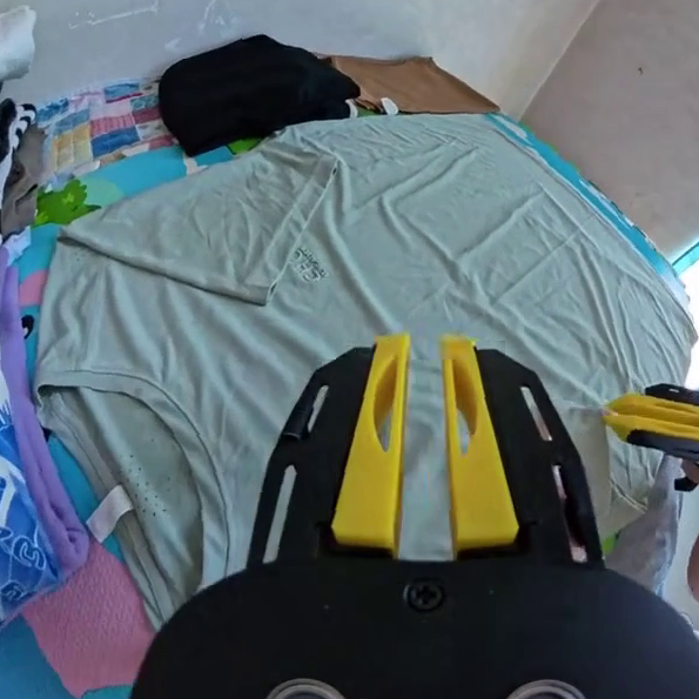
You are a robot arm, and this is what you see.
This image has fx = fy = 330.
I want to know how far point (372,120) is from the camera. 79.2 centimetres
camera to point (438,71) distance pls 115.0 centimetres
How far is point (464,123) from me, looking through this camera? 92.9 centimetres
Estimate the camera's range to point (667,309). 66.5 centimetres
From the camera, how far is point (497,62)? 139.5 centimetres
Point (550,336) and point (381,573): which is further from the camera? point (550,336)
